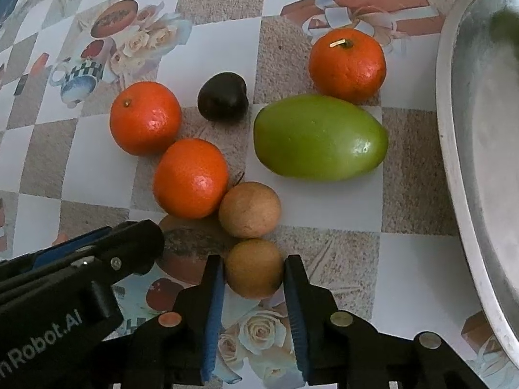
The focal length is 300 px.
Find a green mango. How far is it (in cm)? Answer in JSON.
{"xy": [309, 136], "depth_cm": 11.2}
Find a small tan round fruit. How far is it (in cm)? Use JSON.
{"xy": [253, 264], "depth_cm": 11.6}
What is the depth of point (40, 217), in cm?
18.6
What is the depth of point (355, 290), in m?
0.123
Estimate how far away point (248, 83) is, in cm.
15.7
